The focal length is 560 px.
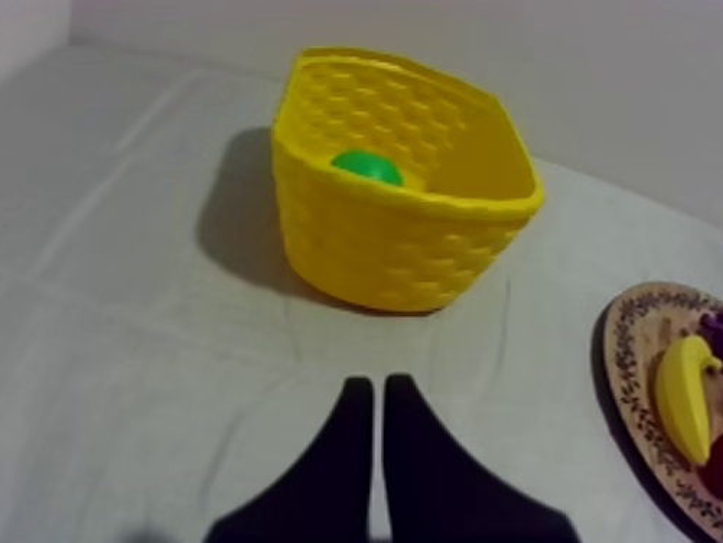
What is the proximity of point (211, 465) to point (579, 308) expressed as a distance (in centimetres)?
34.8

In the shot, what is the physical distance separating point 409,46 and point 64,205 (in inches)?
16.74

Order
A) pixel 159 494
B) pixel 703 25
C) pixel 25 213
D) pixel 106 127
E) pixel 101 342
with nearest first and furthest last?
pixel 159 494, pixel 101 342, pixel 25 213, pixel 106 127, pixel 703 25

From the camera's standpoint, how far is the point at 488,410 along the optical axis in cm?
36.4

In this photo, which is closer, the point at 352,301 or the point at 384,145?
the point at 352,301

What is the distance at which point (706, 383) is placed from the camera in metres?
0.440

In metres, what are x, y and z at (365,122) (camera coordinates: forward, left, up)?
(0.527, -0.004, 0.144)

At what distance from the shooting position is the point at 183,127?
53.0 centimetres

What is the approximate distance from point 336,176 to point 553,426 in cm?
22.6

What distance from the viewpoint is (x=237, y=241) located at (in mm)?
425

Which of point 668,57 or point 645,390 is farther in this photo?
point 668,57

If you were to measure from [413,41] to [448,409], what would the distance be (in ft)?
1.465

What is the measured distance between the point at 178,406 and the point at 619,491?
0.963 ft

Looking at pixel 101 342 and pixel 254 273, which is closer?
pixel 101 342

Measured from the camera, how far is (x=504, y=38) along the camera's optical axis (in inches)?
23.77

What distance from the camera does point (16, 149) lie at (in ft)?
1.440

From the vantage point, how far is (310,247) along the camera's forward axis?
1.213ft

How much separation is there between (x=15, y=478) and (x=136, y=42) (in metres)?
0.573

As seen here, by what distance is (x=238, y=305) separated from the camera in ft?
1.236

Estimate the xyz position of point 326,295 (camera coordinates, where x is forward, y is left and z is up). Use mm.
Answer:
(407, 25, -17)

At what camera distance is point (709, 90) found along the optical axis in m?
0.601

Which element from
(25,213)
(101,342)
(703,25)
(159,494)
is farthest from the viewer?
(703,25)

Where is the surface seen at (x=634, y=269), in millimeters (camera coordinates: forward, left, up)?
(558, -297, 3)
